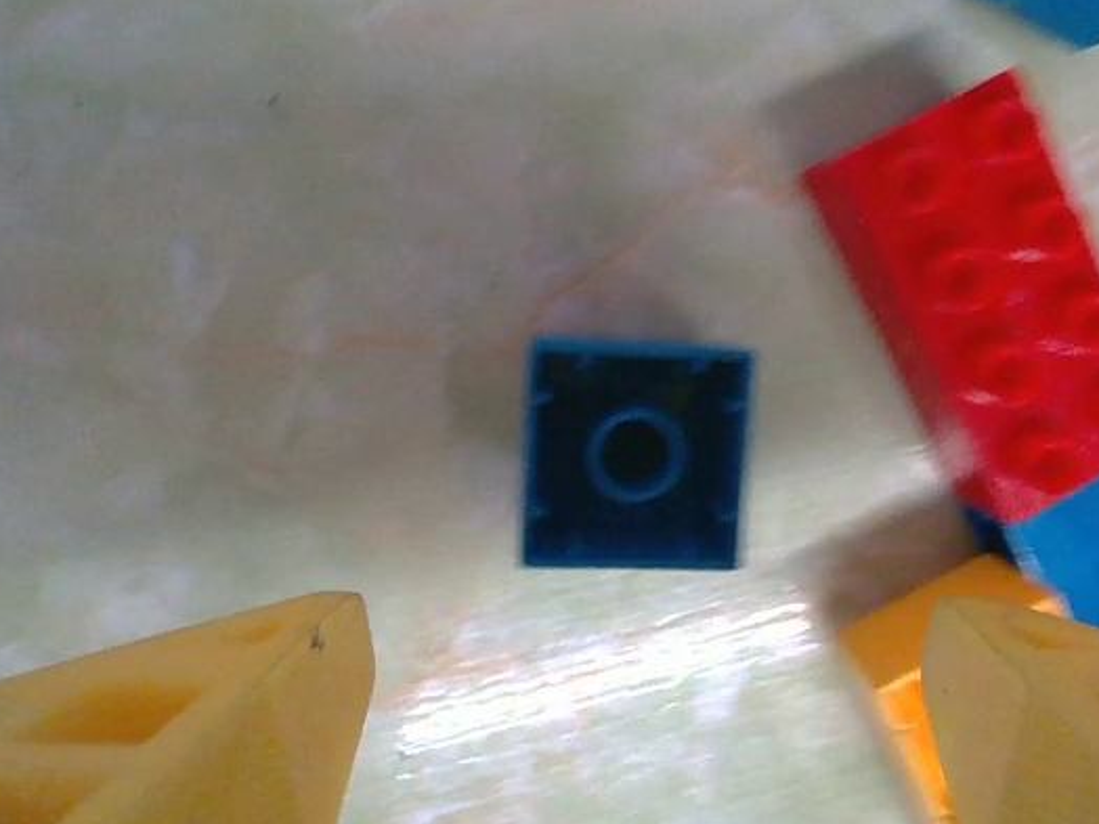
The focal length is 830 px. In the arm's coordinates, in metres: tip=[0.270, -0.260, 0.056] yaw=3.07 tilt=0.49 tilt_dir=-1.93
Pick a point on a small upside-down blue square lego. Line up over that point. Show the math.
Small upside-down blue square lego: pixel (638, 451)
Going straight down, the gripper lands at: (621, 522)
Gap right in the image ≈ 0.003 m
Gap up in the image ≈ 0.009 m
Image right, in the arm's axes = (cos(yaw), sin(yaw)) = (cos(3.07), sin(3.07)) = (-0.997, 0.072)
Image up, in the arm's axes = (-sin(yaw), cos(yaw)) = (-0.072, -0.997)
Move = gap right × image right + gap up × image up = 0.003 × (-0.997, 0.072) + 0.009 × (-0.072, -0.997) = (-0.004, -0.009) m
New position = tip + move = (0.270, -0.260) + (-0.004, -0.009) = (0.266, -0.269) m
Length of the move = √((-0.004)² + (-0.009)²) = 0.010 m
Lined up to begin with (within 0.02 m)? 0.010 < 0.02, so yes
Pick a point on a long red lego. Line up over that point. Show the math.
Long red lego: pixel (995, 298)
Going straight down, the gripper lands at: (621, 522)
Gap right in the image ≈ 0.057 m
Gap up in the image ≈ 0.033 m
Image right, in the arm's axes = (cos(yaw), sin(yaw)) = (cos(3.07), sin(3.07)) = (-0.997, 0.072)
Image up, in the arm's axes = (-sin(yaw), cos(yaw)) = (-0.072, -0.997)
Move = gap right × image right + gap up × image up = 0.057 × (-0.997, 0.072) + 0.033 × (-0.072, -0.997) = (-0.059, -0.029) m
New position = tip + move = (0.270, -0.260) + (-0.059, -0.029) = (0.211, -0.289) m
Length of the move = √((-0.059)² + (-0.029)²) = 0.066 m
Lined up to begin with (within 0.02 m)? 0.066 ≥ 0.02, so no
